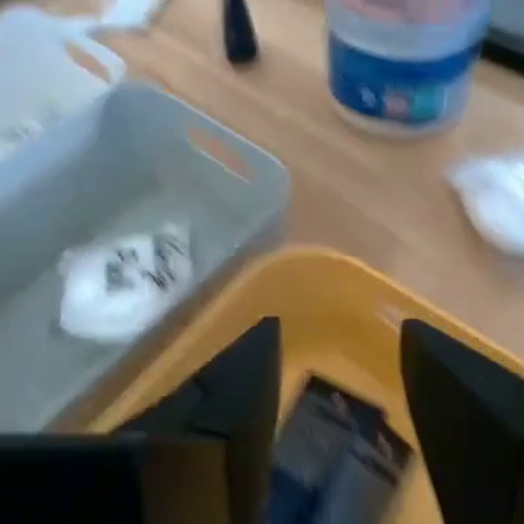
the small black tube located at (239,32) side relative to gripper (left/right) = Left.
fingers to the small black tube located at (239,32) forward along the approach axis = 334 millimetres.
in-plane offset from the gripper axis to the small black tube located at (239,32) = 63 millimetres to the left; 95 millimetres up.
